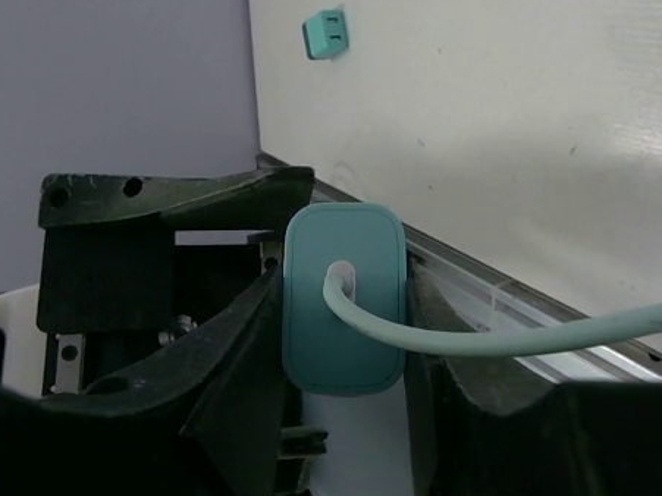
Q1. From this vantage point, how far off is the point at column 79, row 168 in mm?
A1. It's about 750 mm away.

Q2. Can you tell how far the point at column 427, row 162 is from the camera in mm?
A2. Looks like 499 mm.

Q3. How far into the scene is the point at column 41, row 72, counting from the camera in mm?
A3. The point at column 41, row 72 sits about 694 mm away.

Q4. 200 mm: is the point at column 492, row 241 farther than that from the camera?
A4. yep

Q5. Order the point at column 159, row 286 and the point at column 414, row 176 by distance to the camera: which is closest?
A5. The point at column 159, row 286 is nearer the lens.

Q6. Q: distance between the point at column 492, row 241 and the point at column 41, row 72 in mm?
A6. It's about 571 mm.

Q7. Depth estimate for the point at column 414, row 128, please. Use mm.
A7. The camera is 505 mm from the point at column 414, row 128.

